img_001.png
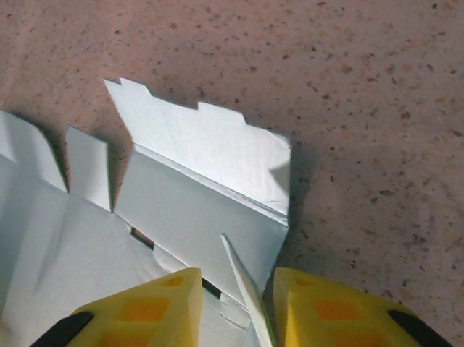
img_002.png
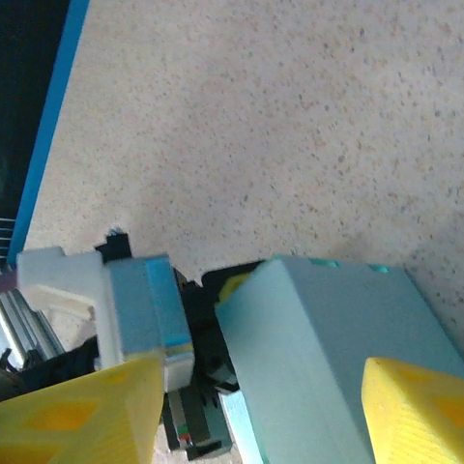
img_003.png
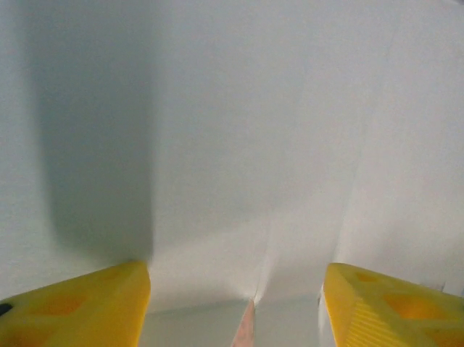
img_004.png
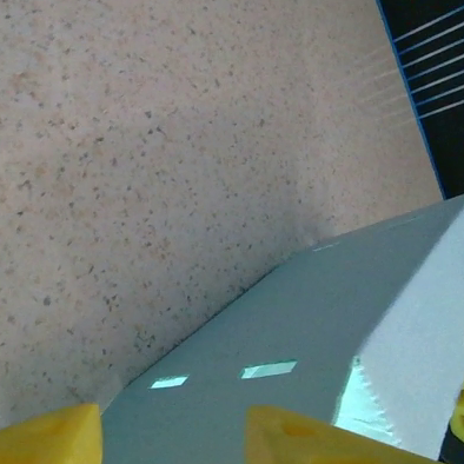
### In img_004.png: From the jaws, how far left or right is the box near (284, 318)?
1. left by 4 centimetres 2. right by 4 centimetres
2

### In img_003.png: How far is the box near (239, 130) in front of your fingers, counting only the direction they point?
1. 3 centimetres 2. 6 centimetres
1

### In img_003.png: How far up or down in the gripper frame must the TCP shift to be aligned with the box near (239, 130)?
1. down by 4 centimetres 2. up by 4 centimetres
2

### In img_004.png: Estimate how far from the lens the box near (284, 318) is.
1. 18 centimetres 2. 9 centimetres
1

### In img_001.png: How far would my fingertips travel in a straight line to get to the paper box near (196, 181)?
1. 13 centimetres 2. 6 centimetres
2

